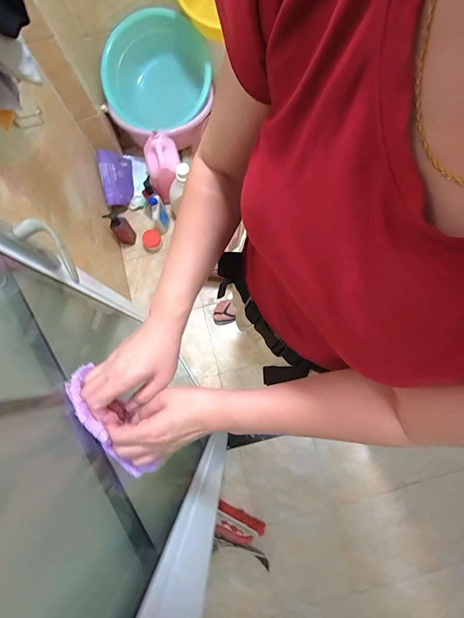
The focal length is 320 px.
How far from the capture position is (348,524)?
1.18 metres

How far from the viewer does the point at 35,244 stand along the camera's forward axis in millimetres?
468

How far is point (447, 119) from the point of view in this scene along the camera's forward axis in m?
0.15

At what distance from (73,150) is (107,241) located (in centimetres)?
33.6

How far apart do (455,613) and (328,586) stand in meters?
0.43

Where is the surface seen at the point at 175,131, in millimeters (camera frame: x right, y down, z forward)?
(-224, -708, 1256)

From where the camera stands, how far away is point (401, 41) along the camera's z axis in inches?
5.67

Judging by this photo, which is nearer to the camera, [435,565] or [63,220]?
[63,220]

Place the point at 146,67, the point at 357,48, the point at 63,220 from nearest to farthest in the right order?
1. the point at 357,48
2. the point at 63,220
3. the point at 146,67

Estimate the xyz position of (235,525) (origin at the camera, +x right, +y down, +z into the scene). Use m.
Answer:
(0.011, 0.760, 1.107)

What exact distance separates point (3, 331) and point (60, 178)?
92.1cm

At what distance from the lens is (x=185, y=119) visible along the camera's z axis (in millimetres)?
1278

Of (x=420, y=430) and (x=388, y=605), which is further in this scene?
(x=388, y=605)

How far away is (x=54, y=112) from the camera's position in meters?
1.00

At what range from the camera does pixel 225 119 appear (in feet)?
1.04

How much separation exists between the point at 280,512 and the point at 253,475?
0.503ft

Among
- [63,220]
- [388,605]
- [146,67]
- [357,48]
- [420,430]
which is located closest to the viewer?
[357,48]

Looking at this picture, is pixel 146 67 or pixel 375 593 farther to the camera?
pixel 146 67

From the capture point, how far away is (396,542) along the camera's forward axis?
115.8 cm

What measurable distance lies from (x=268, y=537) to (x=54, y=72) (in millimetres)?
1712

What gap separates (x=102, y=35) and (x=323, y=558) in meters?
2.20

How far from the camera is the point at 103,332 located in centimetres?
126.4

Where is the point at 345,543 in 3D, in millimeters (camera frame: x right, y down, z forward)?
(418, 865, 1162)
